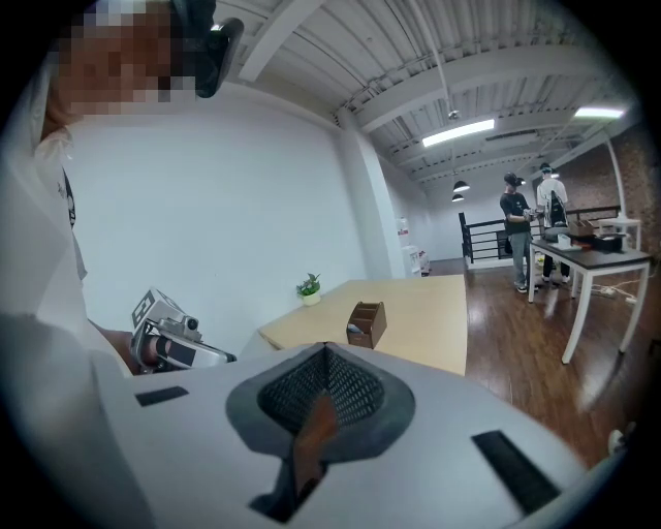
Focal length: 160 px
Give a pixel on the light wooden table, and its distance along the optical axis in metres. (413, 321), 0.58 metres
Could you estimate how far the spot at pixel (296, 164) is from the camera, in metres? Around 1.20 metres.
